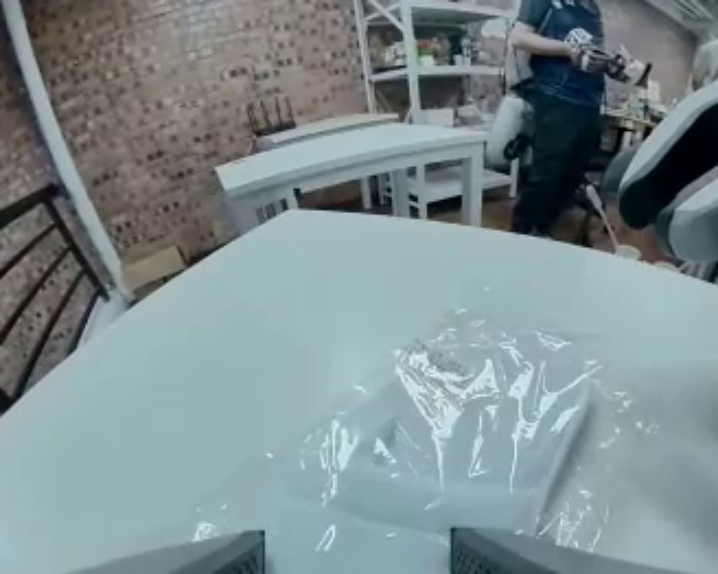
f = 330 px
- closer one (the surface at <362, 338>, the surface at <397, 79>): the surface at <362, 338>
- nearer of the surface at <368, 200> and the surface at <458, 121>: the surface at <458, 121>
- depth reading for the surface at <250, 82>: 2.11 meters
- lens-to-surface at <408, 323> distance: 0.24 meters
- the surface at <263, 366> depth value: 0.23 meters
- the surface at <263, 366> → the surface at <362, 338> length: 0.07 meters
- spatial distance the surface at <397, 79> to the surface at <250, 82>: 1.04 meters
